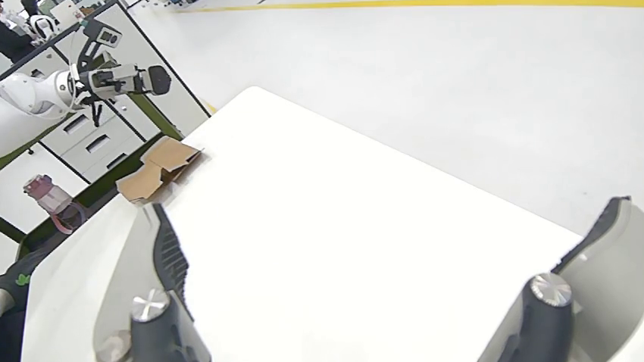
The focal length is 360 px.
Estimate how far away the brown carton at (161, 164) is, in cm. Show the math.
Real span ~ 14.1 cm
Opposite edges: (127, 199), (183, 143)
Span in pixels = sqrt((183 - 127)**2 + (199 - 143)**2) = 79 px
Depth = focal length * real span / span in pixels = 360 * 14.1 / 79 = 64.3 cm
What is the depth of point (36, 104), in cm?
62.5
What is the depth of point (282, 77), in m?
2.430
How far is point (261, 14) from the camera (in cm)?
365.1
